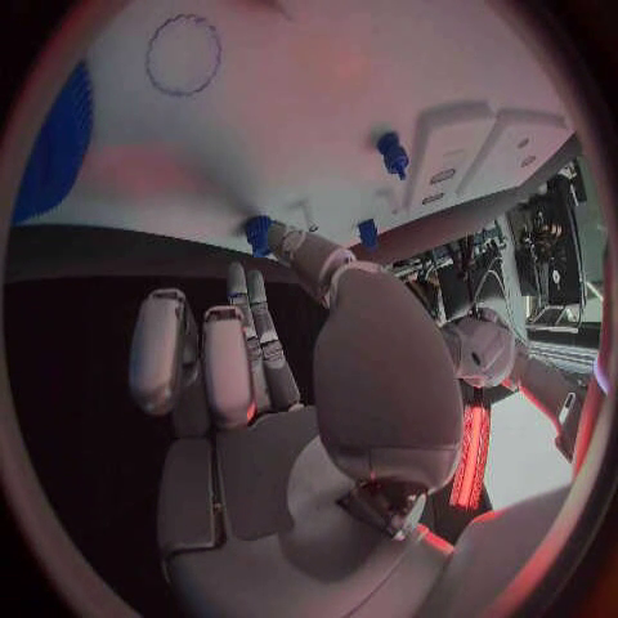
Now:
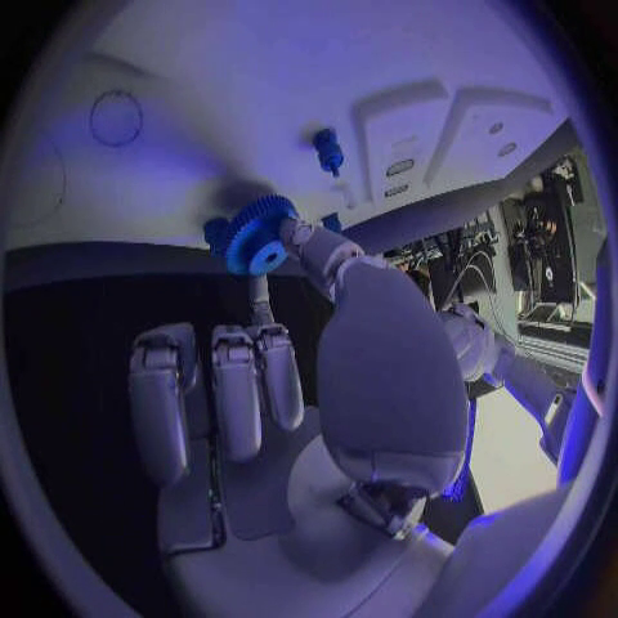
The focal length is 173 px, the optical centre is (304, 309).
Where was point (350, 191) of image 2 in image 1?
[395, 196]
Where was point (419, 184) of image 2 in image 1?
[452, 193]
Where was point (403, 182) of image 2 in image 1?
[441, 190]
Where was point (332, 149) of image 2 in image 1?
[399, 153]
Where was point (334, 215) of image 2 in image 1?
[370, 221]
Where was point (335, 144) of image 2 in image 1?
[402, 148]
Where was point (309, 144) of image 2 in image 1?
[372, 147]
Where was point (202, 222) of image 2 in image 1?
[244, 220]
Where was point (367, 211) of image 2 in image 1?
[402, 217]
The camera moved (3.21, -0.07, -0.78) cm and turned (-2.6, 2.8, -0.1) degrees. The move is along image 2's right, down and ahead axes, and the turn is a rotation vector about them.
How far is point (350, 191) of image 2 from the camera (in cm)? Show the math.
In image 1: (395, 196)
Lens distortion: too large to triangulate
Estimated depth ≈ 14.4 cm
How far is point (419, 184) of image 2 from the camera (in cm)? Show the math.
In image 1: (452, 193)
Lens distortion: too large to triangulate
Estimated depth ≈ 13.9 cm
